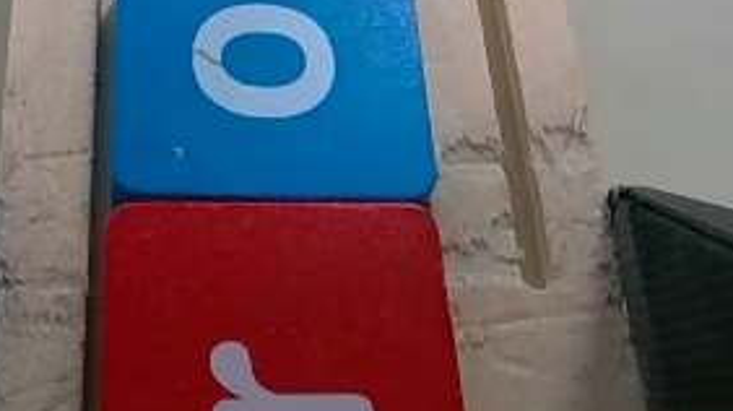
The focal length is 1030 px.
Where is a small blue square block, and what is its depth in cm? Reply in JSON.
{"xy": [266, 53], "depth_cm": 10.3}
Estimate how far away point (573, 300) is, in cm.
9.7
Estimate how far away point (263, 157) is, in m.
0.096
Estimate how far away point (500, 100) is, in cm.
10.7
